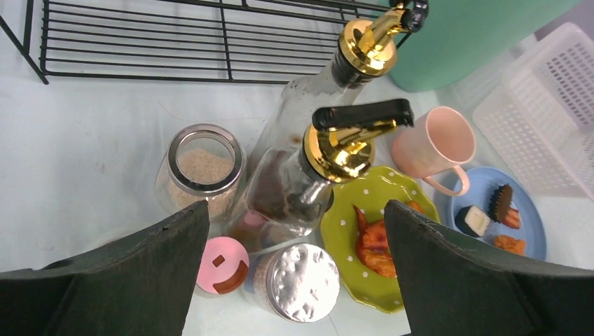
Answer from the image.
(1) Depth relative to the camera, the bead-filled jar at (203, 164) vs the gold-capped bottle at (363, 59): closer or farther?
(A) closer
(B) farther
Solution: B
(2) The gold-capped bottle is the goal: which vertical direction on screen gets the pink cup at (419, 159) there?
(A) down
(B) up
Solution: B
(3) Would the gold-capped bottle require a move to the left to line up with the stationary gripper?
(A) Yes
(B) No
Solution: A
